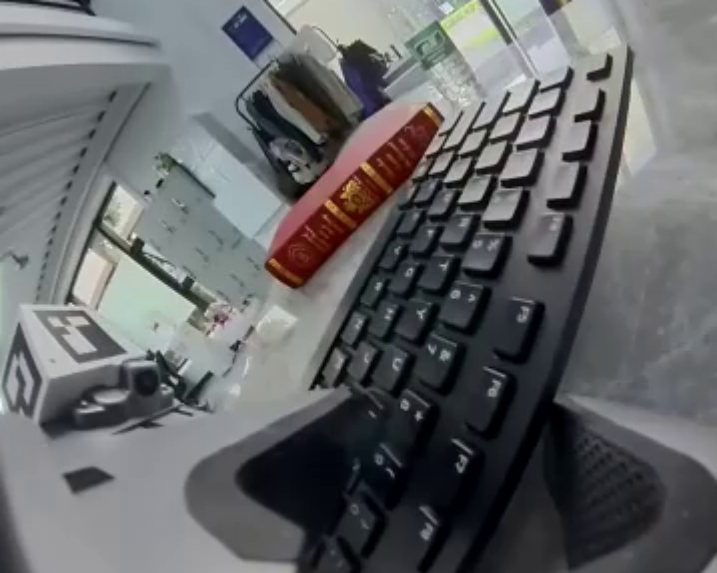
Q1. I need to know which of the spot at pixel x=181, y=331 and the spot at pixel x=335, y=219 is farther from the camera.
A1. spot at pixel x=181, y=331

Q2. Estimate how far from the lens the spot at pixel x=205, y=173 is. Measure in cm. Just the number.
A2. 289

Q3. Determine whether the spot at pixel x=447, y=79 or the spot at pixel x=253, y=23 is closer to the camera.
A3. spot at pixel x=447, y=79

Q4. Of the spot at pixel x=249, y=23 and the spot at pixel x=277, y=337, which is a longer way from the camera?
A4. spot at pixel x=249, y=23

